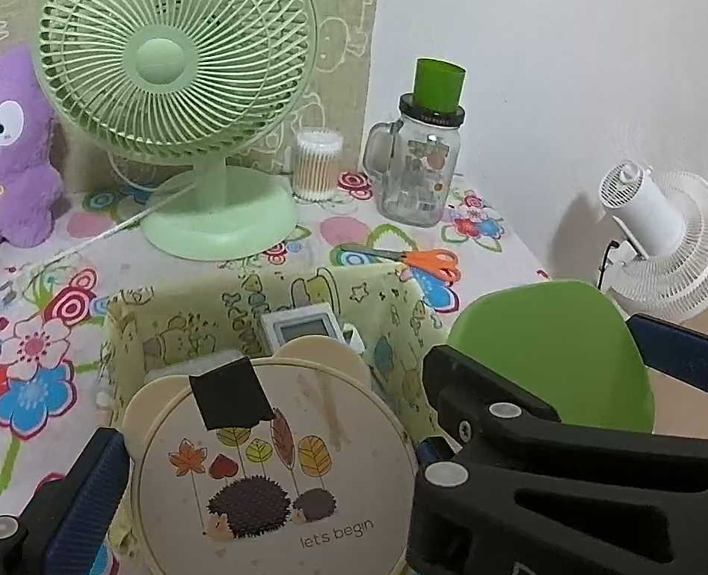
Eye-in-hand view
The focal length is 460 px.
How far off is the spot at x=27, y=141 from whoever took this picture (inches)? 14.6 inches.
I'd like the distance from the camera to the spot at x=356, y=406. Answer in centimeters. 11.9 centimeters.
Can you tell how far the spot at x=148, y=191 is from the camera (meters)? 0.519 meters.
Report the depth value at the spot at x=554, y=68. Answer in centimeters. 61.2 centimeters.
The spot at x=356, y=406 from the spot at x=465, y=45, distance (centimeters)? 58.8 centimeters.
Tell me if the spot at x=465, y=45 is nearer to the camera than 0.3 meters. No.
